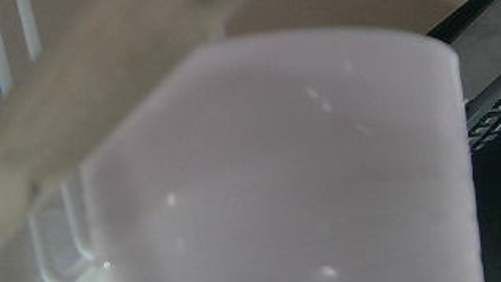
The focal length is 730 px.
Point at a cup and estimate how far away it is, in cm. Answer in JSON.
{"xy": [279, 207], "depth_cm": 9.3}
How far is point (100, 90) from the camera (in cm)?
8.2
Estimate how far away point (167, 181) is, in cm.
10.2
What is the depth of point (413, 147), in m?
0.101
